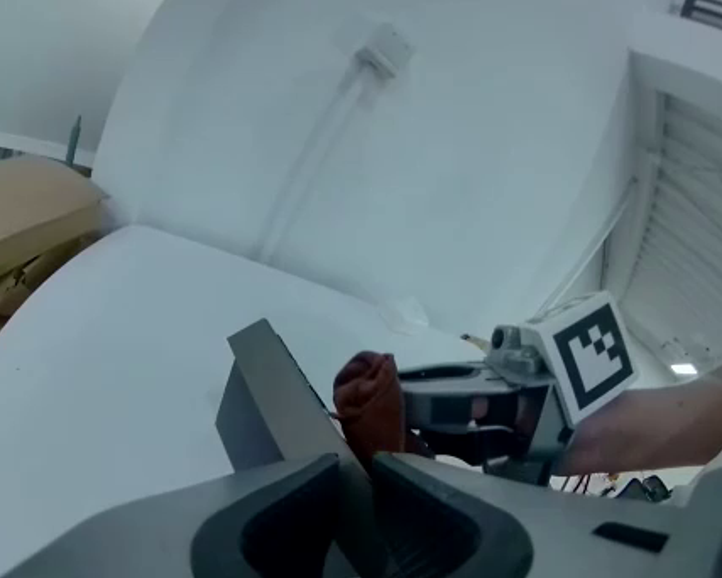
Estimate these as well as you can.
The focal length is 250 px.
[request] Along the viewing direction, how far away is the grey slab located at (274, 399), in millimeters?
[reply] 115 millimeters
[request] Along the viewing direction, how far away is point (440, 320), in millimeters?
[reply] 1058 millimeters
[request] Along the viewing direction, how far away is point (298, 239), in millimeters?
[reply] 568 millimeters
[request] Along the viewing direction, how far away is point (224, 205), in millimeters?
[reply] 455 millimeters
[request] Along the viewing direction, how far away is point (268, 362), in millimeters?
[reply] 126 millimeters
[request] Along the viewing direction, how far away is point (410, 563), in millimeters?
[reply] 59 millimeters
